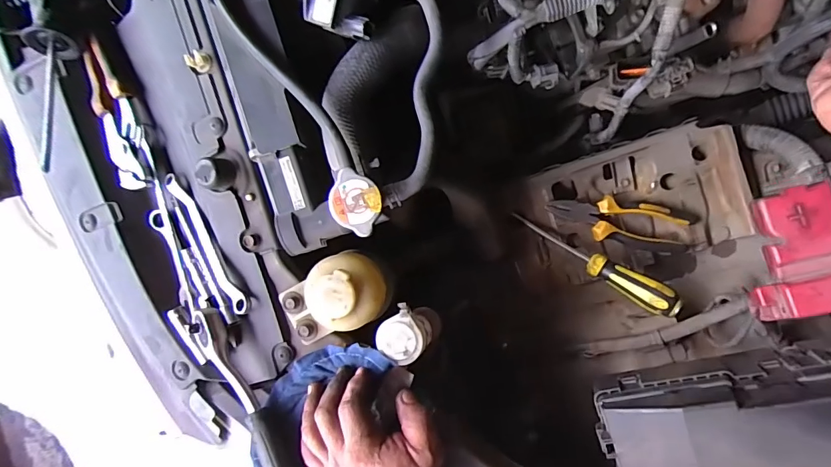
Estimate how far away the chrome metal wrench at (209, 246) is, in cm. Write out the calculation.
Edge pixels: (166, 176), (243, 314)
Physical size across the view ≈ 15.9 cm
Size in pixels = √((243 - 166)² + (314 - 176)²) = 158 px
Focal length ≈ 450 px
Depth = focal length × physical size / size in pixels = 450 × 15.9 / 158 = 45.3 cm
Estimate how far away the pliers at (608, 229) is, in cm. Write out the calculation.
Edge pixels: (550, 201), (688, 227)
Physical size across the view ≈ 17.6 cm
Size in pixels = √((688 - 550)² + (227 - 201)²) = 140 px
Depth = focal length × physical size / size in pixels = 450 × 17.6 / 140 = 56.6 cm
